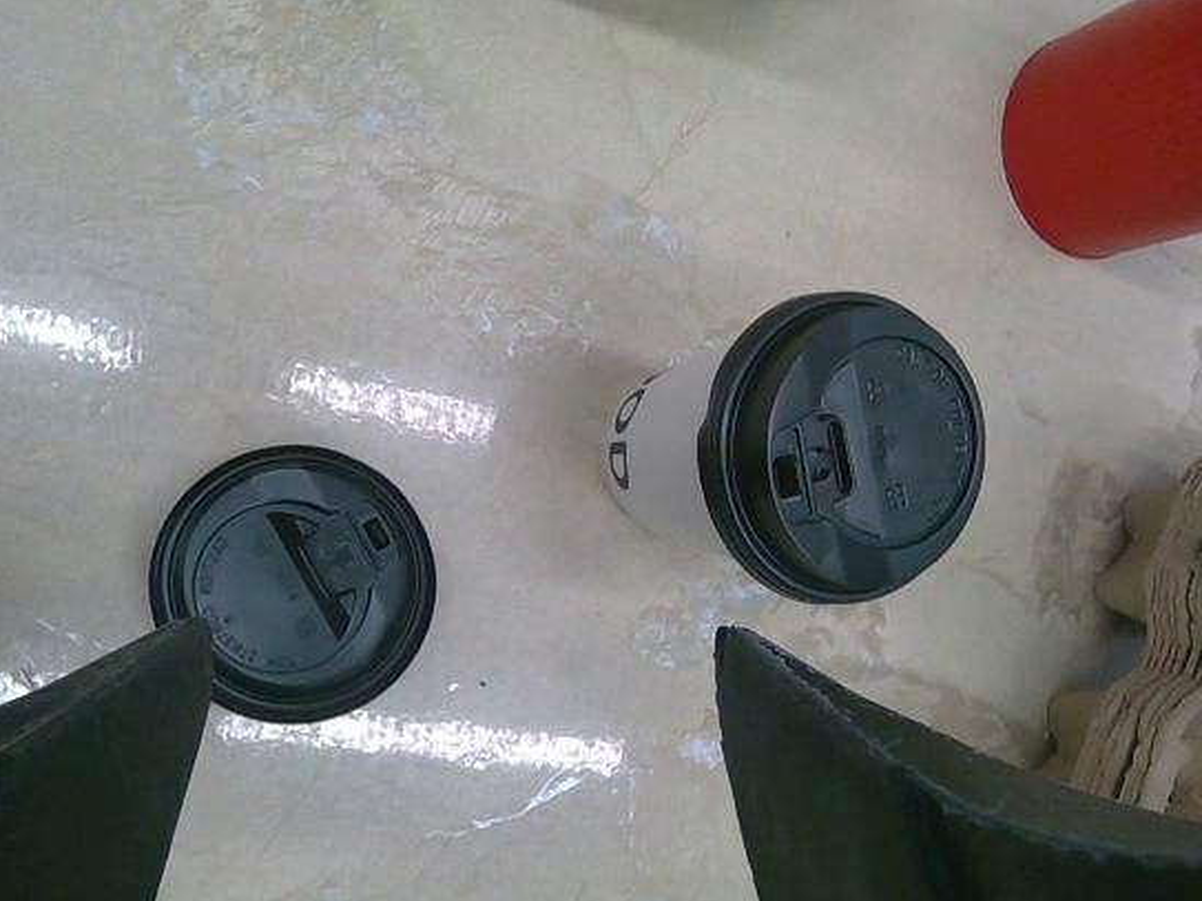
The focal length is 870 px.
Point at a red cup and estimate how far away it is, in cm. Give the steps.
Position in the image: (1101, 133)
Endpoints: (1102, 18), (1102, 255)
Apparent size = 255 − 18 = 237 px
True size ≈ 10.0 cm
Distance from the camera = focal length × true size ÷ apparent size = 870 × 10.0 ÷ 237 = 36.7 cm
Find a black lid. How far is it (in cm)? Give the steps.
Position in the image: (295, 547)
Endpoints: (213, 473), (382, 692)
Apparent size = √((382 − 213)² + (692 − 473)²) = 277 px
True size ≈ 9.3 cm
Distance from the camera = focal length × true size ÷ apparent size = 870 × 9.3 ÷ 277 = 29.2 cm
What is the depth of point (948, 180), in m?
0.390
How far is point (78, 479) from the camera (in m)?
0.286
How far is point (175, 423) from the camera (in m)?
0.295
